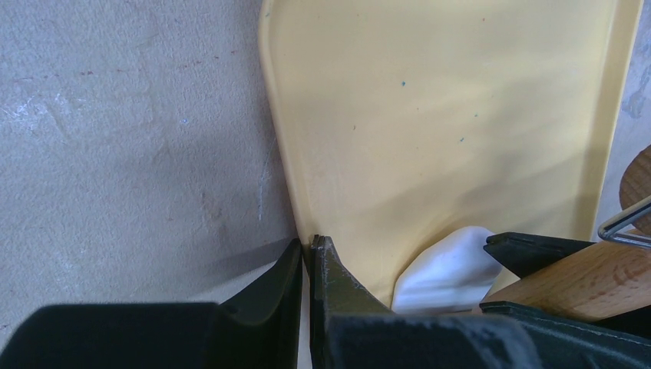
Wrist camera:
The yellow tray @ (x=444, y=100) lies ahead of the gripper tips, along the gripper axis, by 5.8 cm.
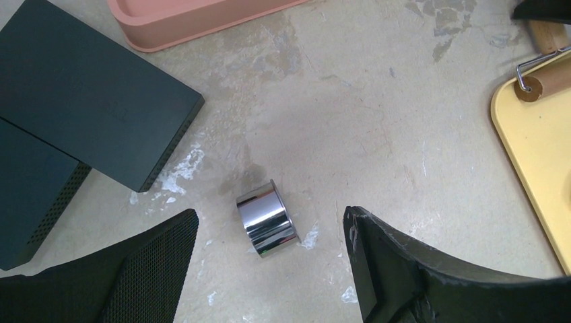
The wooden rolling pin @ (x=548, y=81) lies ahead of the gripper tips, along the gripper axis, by 18.6 cm.
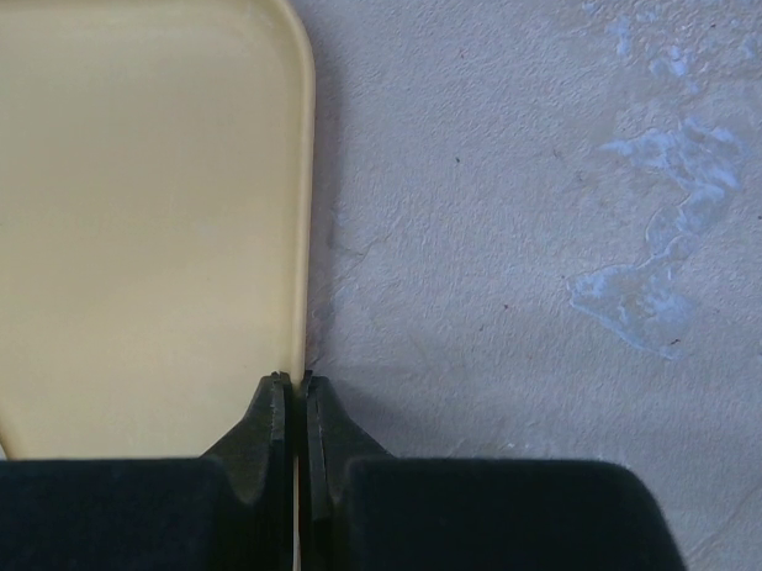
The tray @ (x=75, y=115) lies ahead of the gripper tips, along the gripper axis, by 6.1 cm.
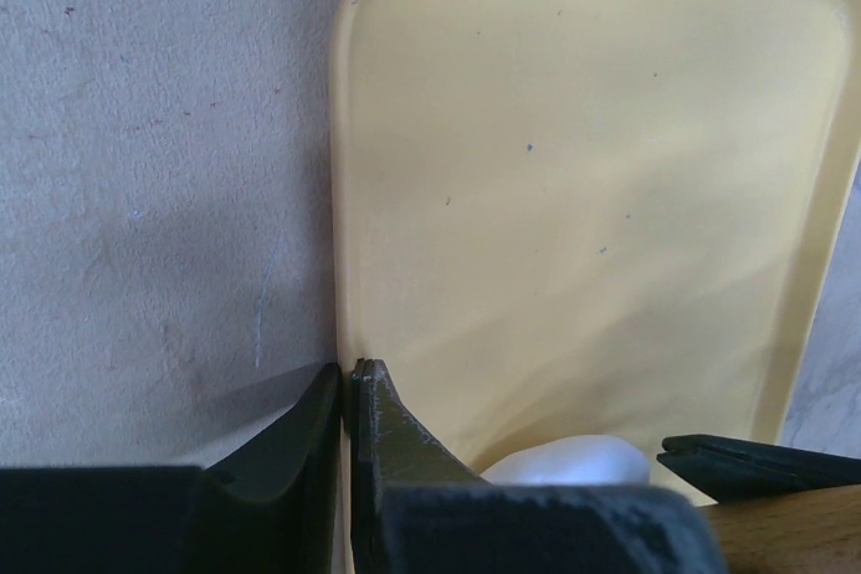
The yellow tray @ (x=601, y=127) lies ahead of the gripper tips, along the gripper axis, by 6.4 cm.
